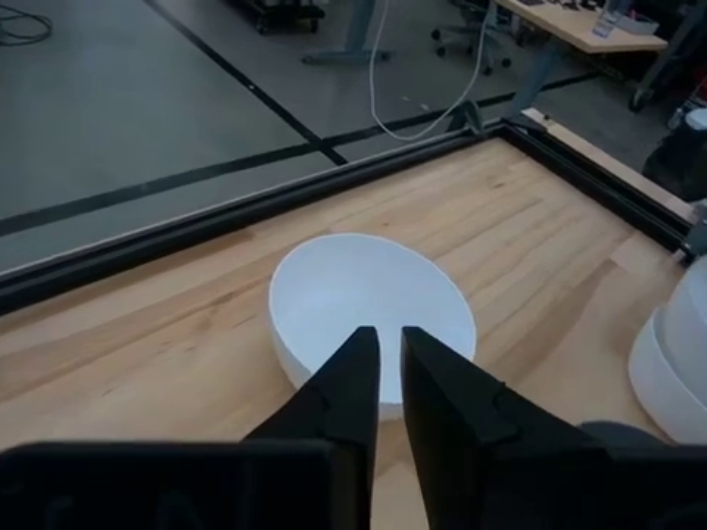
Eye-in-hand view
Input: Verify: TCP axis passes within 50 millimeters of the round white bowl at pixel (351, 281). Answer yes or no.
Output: no
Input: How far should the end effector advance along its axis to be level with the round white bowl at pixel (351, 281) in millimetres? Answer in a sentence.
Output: The round white bowl at pixel (351, 281) lies ahead of the gripper tips, along the gripper axis, by 286 millimeters.
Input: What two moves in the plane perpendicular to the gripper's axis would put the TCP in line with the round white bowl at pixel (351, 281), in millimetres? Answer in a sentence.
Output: Aligning the claw with the round white bowl at pixel (351, 281) in the gripper frame takes 10 millimeters to the left and 95 millimeters down.
